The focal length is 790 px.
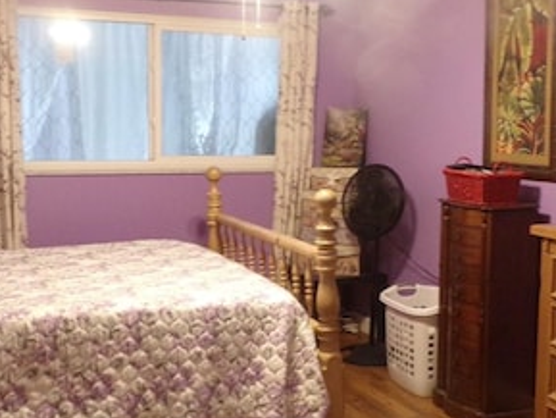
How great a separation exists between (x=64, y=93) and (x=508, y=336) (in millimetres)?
2826

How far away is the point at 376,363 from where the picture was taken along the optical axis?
173 inches

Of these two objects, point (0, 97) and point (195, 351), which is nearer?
point (195, 351)

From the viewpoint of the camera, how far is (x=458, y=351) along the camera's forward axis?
3.55 m

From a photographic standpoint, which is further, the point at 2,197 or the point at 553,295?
the point at 2,197

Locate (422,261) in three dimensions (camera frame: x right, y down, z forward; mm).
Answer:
(835, 299, 4502)

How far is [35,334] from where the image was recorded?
261 centimetres

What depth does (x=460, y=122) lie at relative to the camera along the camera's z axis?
415cm

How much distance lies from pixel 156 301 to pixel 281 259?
0.83 m

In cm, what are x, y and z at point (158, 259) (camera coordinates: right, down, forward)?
(-53, 22, 360)

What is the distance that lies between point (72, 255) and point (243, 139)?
5.29ft

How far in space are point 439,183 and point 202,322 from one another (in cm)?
201

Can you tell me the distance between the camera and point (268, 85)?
16.4 ft

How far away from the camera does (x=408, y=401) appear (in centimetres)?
382

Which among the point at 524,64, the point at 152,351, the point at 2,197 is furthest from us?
the point at 2,197

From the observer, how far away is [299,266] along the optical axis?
3.66m

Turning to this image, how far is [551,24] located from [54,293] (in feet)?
7.87

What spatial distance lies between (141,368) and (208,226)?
1.88 meters

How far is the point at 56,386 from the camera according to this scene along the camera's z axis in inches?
104

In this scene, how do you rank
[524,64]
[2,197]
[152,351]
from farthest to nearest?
[2,197]
[524,64]
[152,351]

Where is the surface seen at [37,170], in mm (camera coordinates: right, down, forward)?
(-1341, -217, 4505)

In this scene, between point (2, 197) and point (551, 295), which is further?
point (2, 197)

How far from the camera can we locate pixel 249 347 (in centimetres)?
285
